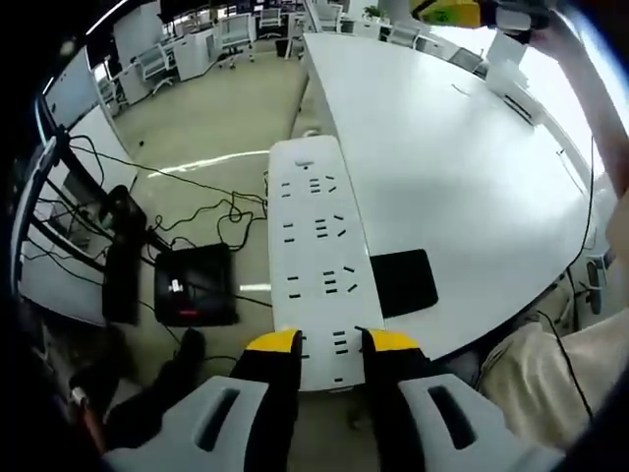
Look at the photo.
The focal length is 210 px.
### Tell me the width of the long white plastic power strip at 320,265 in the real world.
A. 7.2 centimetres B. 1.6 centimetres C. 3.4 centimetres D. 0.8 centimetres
A

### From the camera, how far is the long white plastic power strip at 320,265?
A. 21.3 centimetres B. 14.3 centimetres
B

